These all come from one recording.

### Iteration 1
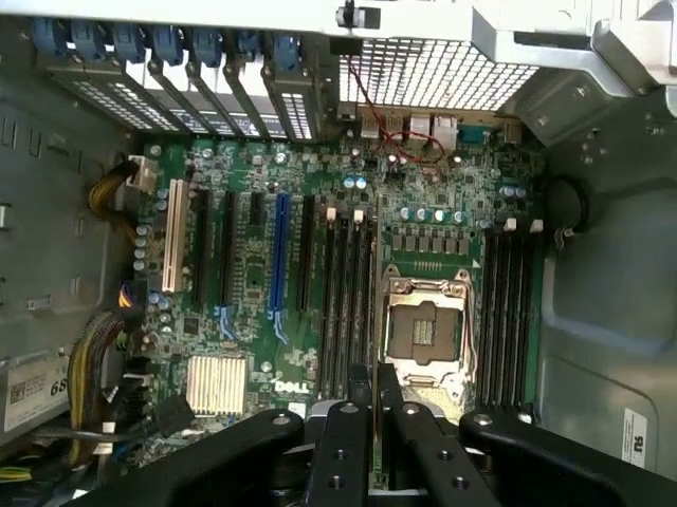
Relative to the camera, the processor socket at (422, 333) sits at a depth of 32.3 centimetres.
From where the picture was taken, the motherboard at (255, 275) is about 32.8 centimetres away.

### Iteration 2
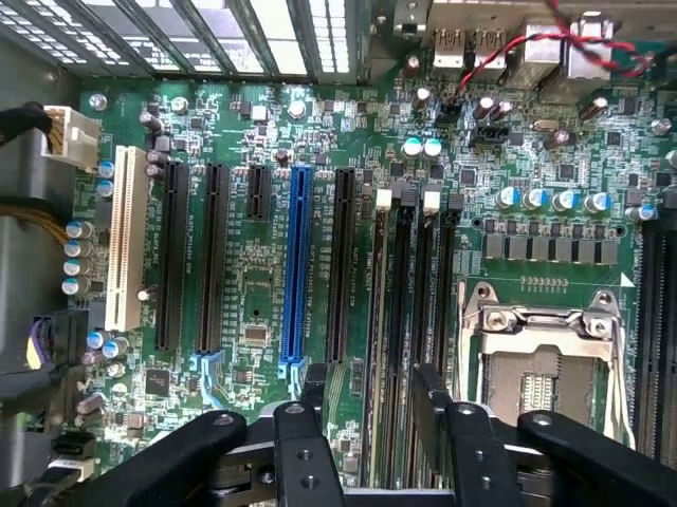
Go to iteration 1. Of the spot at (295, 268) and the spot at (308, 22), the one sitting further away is the spot at (295, 268).
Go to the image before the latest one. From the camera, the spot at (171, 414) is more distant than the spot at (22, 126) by 6.2 centimetres.
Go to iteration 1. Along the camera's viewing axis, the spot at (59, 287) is 25.4 centimetres out.
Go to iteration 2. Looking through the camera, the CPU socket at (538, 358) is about 19.1 centimetres away.
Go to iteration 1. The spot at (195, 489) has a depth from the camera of 7.8 centimetres.
